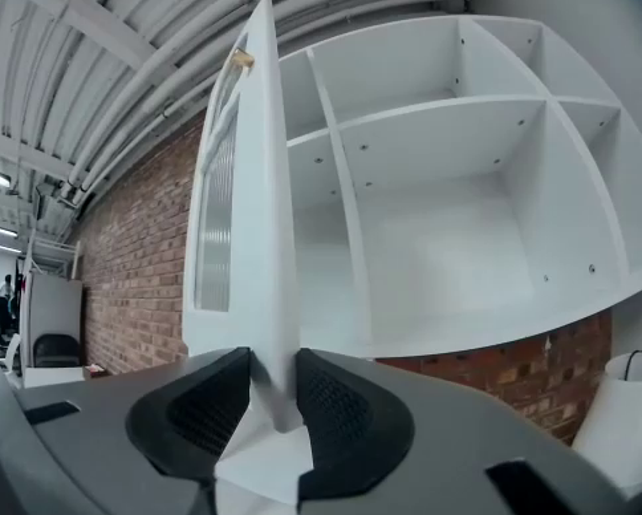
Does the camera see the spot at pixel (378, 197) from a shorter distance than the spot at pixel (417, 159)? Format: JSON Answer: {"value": false}
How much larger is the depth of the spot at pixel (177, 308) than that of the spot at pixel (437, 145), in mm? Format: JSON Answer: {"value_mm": 374}
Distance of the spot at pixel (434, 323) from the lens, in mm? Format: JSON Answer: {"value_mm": 408}
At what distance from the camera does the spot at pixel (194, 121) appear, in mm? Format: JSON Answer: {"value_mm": 959}
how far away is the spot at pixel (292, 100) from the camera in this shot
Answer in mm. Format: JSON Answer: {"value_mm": 483}
